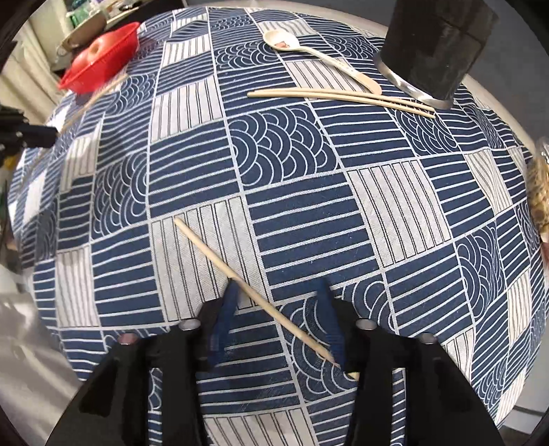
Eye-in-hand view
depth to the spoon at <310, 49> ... 179 millimetres
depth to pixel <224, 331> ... 82 millimetres
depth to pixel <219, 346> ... 72 millimetres
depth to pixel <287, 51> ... 197 millimetres
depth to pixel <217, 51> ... 204 millimetres
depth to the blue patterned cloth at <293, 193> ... 145 millimetres
